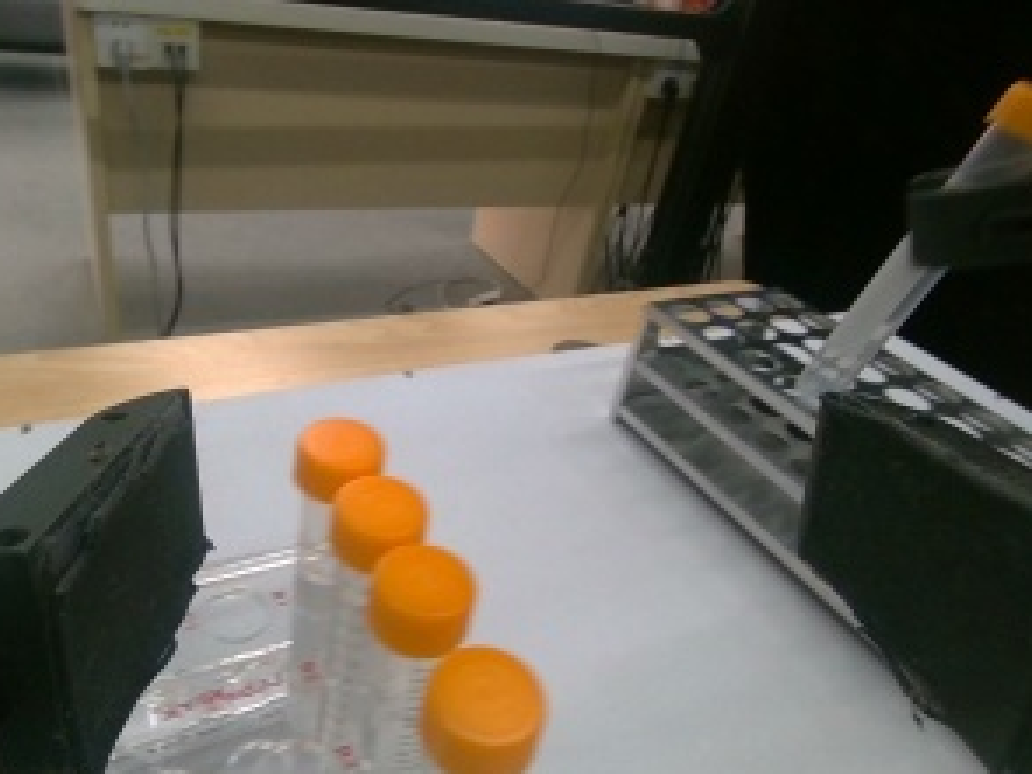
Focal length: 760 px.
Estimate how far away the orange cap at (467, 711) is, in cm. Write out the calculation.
Actual span ≈ 1.9 cm
Edge pixels: (424, 697), (537, 735)
Span in the image = √((537 − 424)² + (735 − 697)²) = 119 px
Distance = focal length × actual span / span in the image = 760 × 1.9 / 119 = 12.1 cm
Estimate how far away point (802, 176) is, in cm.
133.1
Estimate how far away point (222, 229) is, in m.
2.311
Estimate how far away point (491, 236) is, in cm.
234.2
